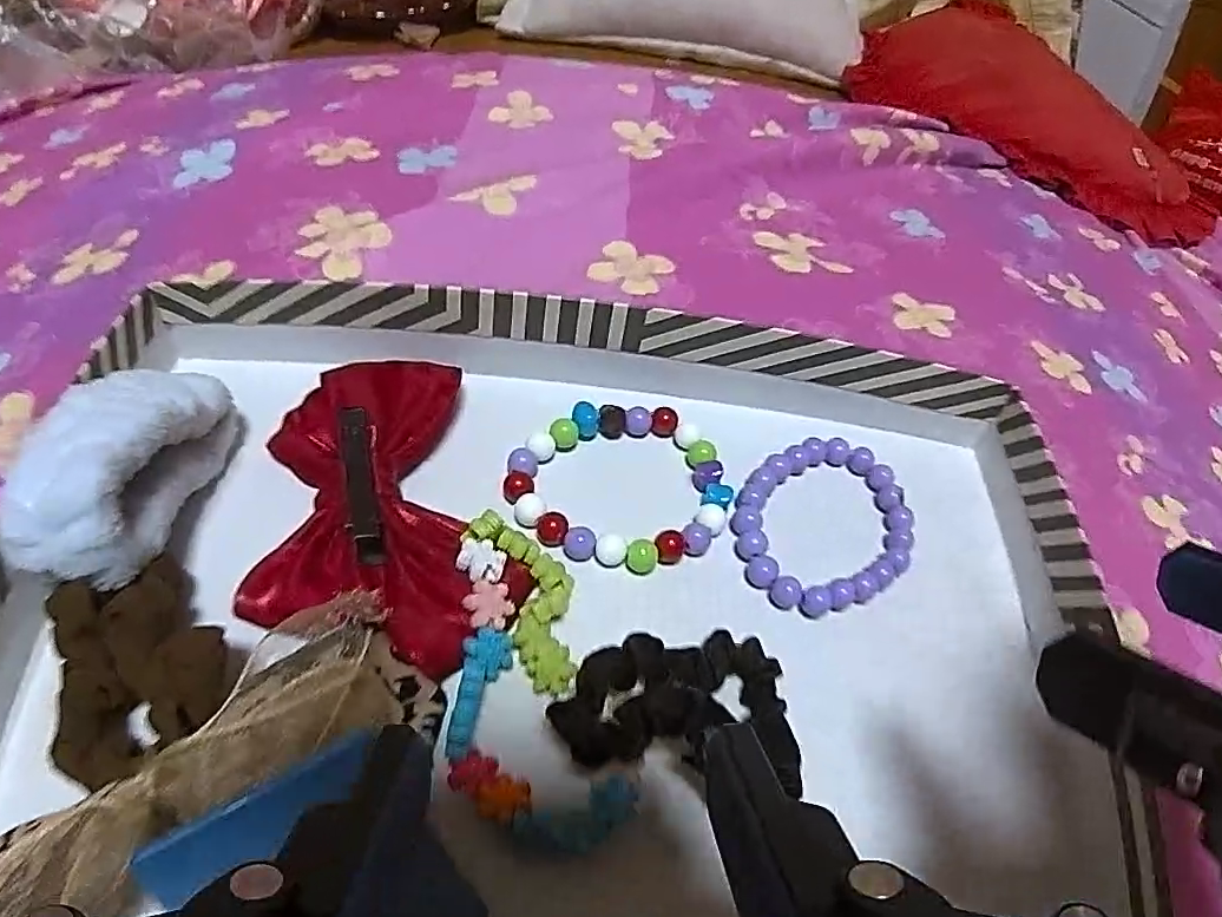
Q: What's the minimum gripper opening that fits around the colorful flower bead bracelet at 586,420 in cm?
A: 7.0
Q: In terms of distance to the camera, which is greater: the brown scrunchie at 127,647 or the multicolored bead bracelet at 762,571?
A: multicolored bead bracelet
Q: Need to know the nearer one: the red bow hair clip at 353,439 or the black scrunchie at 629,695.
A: black scrunchie
